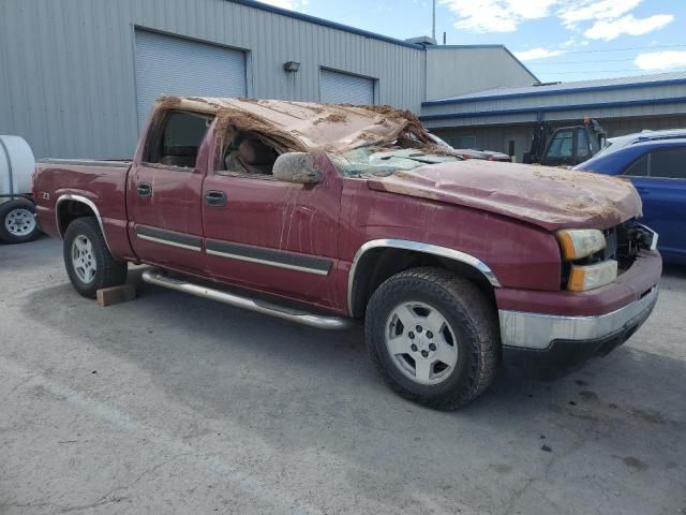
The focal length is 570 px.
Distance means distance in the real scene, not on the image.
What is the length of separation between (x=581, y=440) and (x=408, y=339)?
1.04 meters

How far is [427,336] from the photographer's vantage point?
10.6ft

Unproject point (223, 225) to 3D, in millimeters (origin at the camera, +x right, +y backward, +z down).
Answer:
(-852, -4086, -225)

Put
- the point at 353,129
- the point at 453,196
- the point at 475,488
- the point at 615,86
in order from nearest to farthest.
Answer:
1. the point at 475,488
2. the point at 453,196
3. the point at 353,129
4. the point at 615,86

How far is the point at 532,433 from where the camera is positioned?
3.06 metres

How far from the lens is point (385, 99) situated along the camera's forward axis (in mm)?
20188

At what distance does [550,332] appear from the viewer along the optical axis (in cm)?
282

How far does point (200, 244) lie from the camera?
14.1 feet

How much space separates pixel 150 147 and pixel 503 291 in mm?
3311

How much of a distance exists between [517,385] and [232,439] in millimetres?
1818

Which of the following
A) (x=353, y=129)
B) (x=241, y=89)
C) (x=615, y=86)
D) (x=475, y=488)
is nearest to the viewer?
(x=475, y=488)

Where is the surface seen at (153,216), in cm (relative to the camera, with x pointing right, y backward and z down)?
(-152, -461, -33)

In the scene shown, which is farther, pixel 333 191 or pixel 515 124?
pixel 515 124

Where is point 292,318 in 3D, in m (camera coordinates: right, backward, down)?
(-0.33, -3.73, 0.39)

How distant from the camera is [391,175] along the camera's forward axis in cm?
347

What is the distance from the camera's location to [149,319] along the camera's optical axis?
498 centimetres

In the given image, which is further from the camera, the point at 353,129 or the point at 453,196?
the point at 353,129

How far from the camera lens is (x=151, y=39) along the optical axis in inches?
505

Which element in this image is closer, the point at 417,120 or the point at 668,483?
the point at 668,483

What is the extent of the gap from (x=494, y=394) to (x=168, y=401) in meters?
1.97

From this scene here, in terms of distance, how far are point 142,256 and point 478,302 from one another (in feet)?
10.1

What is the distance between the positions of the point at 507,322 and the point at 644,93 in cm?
1865

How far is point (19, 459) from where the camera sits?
110 inches
